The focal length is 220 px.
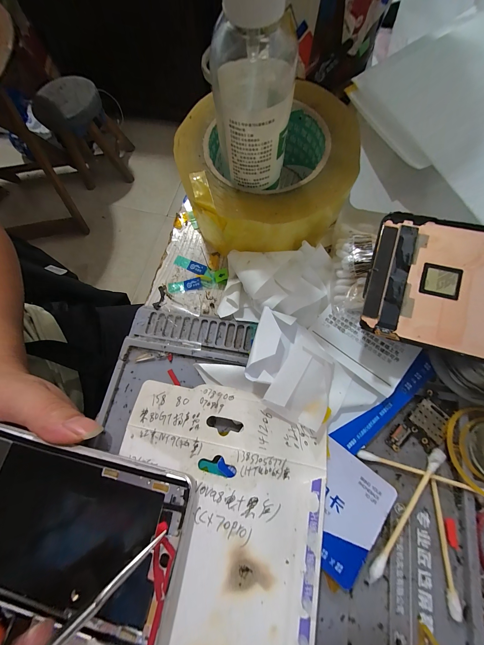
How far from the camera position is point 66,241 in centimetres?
104.3

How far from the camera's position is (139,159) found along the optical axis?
3.869ft

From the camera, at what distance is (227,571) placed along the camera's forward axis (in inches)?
4.51

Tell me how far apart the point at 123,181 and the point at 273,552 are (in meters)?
1.503

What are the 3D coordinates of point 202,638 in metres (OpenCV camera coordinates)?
(-0.019, 0.155, 0.109)

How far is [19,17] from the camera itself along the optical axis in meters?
0.845

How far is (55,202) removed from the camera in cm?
120.5

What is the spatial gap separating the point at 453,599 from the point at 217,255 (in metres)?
0.239

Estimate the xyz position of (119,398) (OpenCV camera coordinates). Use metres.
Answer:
(-0.082, 0.051, 0.148)

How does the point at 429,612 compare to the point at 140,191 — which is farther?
the point at 140,191

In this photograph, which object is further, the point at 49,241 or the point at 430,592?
the point at 49,241

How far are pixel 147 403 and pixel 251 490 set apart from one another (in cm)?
7.9

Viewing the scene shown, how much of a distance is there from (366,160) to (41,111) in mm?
1418

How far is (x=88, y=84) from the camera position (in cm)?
89.6

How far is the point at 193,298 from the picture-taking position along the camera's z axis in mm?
168

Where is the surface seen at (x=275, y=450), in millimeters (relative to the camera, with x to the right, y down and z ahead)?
(19, 73, 127)

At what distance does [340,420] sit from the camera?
0.132 metres

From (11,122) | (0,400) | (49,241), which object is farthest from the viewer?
(49,241)

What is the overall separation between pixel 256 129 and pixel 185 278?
0.338ft

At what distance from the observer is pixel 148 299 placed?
171 millimetres

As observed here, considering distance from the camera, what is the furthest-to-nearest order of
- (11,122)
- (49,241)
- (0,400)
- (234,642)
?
(49,241)
(11,122)
(0,400)
(234,642)

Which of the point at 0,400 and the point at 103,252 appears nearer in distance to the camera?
the point at 0,400

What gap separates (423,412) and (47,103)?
1.492 meters
